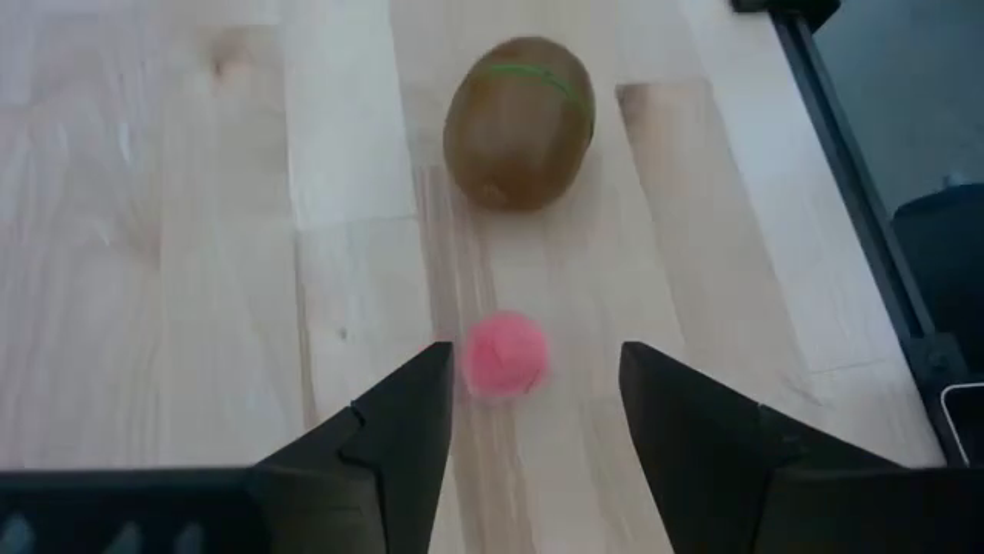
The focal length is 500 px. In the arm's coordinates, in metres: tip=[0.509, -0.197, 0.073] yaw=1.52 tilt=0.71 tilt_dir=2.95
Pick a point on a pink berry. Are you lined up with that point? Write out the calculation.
Pink berry: at (505, 354)
Going straight down, the gripper lands at: (507, 399)
Error right in the image ≈ -0.003 m
Error up in the image ≈ 0.013 m
Image right, in the arm's axes = (cos(yaw), sin(yaw)) = (cos(1.52), sin(1.52)) = (0.051, 0.999)
Image up, in the arm's axes = (-sin(yaw), cos(yaw)) = (-0.999, 0.051)
Move = error right * image right + error up * image up = -0.003 * (0.051, 0.999) + 0.013 * (-0.999, 0.051) = (-0.013, -0.002) m
Goal = tip + move = (0.509, -0.197) + (-0.013, -0.002) = (0.496, -0.199) m
Length of the move = sqrt((-0.013)^2 + (-0.002)^2) = 0.013 m
Lined up (within 0.02 m)? 0.013 < 0.02, so yes
